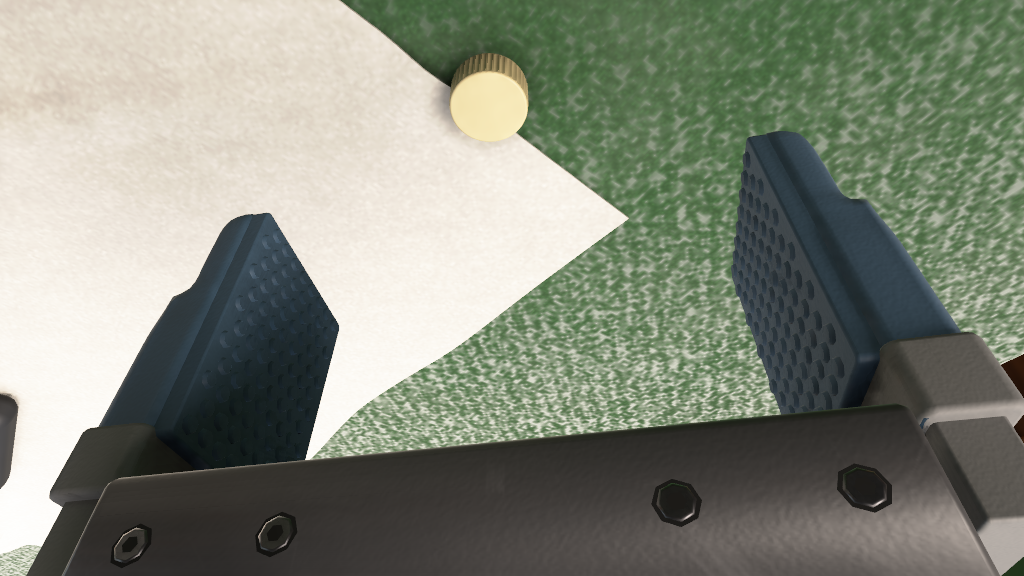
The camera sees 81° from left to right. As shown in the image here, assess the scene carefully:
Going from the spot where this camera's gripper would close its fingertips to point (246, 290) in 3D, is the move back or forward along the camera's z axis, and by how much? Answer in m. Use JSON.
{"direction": "back", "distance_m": 0.019}

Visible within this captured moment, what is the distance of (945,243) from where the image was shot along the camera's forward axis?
31.6 cm

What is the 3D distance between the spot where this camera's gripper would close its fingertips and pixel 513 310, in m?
0.226

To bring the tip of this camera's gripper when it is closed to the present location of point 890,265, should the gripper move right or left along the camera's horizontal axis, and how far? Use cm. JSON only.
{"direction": "right", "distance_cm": 5.3}

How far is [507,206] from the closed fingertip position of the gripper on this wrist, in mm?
169

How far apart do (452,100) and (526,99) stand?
0.030 metres

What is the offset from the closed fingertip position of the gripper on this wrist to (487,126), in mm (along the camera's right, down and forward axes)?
(-10, -57, 116)

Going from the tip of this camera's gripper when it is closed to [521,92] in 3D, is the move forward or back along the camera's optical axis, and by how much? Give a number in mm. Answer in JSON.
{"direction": "forward", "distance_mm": 105}

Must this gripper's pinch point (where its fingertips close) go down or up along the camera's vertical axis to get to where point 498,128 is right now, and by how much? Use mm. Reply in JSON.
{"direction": "up", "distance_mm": 57}

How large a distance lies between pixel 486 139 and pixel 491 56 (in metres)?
0.033

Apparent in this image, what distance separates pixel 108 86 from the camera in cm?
24.9

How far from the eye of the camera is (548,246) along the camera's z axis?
0.317 metres

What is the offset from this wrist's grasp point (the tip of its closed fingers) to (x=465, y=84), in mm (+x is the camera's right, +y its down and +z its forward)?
(-18, -70, 103)

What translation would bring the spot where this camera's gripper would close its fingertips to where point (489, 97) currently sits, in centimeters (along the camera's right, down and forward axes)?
(-0.9, -6.6, 10.7)

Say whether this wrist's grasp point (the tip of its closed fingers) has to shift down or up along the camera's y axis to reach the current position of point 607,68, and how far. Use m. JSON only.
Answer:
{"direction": "up", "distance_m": 0.081}

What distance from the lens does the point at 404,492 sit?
6.6cm

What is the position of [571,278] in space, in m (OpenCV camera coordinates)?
(0.033, -0.005, 0.336)

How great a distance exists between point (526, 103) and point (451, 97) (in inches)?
1.18

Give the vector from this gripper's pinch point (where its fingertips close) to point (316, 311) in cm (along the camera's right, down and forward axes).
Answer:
(-4.6, 1.5, 0.8)

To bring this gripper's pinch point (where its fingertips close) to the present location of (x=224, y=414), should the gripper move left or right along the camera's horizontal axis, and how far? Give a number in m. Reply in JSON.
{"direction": "left", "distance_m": 0.048}
